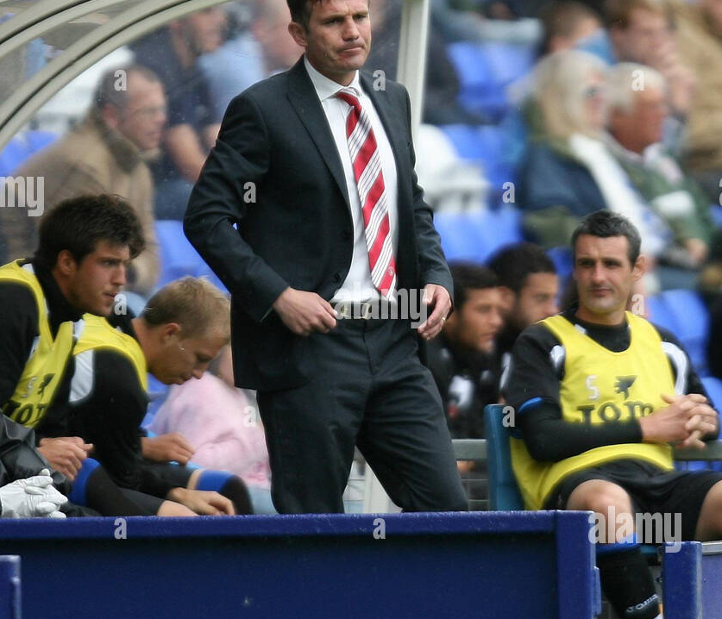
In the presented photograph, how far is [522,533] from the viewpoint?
9.28 m

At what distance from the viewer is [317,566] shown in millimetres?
9417

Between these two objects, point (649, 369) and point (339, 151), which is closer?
point (339, 151)

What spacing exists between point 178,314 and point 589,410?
204 centimetres

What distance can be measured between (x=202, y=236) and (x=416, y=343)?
68 cm

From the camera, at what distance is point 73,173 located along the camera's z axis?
15136 millimetres

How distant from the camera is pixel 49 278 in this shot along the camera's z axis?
1300cm

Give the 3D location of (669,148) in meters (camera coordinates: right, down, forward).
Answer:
(1.44, -0.75, 18.70)

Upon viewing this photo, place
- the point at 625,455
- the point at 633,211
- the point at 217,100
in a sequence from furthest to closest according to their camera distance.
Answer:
1. the point at 633,211
2. the point at 217,100
3. the point at 625,455

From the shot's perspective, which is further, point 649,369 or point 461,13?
point 461,13

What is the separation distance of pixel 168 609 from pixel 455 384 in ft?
23.3

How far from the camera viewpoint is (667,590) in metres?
9.85

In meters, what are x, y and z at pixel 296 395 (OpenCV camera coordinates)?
(-0.17, 0.23, 10.55)

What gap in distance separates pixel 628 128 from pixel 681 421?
5925 millimetres

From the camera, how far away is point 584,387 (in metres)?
12.9

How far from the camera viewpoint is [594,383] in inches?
509

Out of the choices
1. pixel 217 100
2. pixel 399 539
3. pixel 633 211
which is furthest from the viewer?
pixel 633 211

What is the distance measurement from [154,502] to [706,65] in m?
6.71

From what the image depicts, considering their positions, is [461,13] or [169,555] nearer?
[169,555]

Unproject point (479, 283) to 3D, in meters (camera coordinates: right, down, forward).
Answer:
(0.50, -0.11, 17.06)

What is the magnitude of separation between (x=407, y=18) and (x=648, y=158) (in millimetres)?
3502

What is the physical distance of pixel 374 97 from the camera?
36.6ft

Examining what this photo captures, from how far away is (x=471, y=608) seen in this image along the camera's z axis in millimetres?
9352
